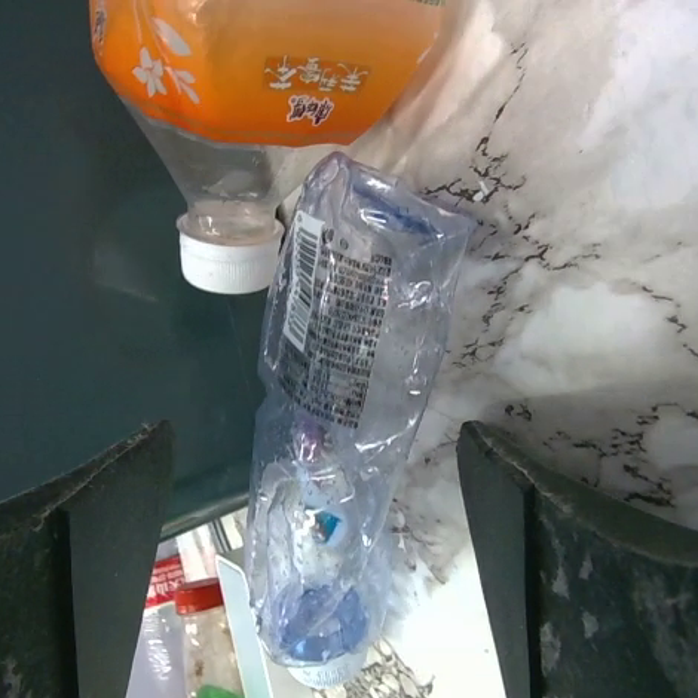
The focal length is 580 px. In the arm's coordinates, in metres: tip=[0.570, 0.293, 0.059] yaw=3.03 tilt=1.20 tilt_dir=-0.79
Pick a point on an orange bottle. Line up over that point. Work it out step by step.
Orange bottle: pixel (229, 82)
Where the gripper would land: (314, 437)
Error right in the picture ~ 0.009 m (as if seen from straight overhead; perspective puts the point's pixel left of the landing spot)
Error up in the picture ~ 0.081 m
Picture right, in the arm's axes = (cos(yaw), sin(yaw)) = (cos(3.03), sin(3.03)) = (-0.994, 0.111)
Picture up, in the arm's axes = (-sin(yaw), cos(yaw)) = (-0.111, -0.994)
Move = error right * picture right + error up * picture up = 0.009 * (-0.994, 0.111) + 0.081 * (-0.111, -0.994) = (-0.018, -0.080) m
New position = tip + move = (0.570, 0.293) + (-0.018, -0.080) = (0.552, 0.213) m
Distance to move = sqrt((-0.018)**2 + (-0.080)**2) = 0.082 m
Lined up before the move (within 0.02 m)? 0.082 >= 0.02, so no
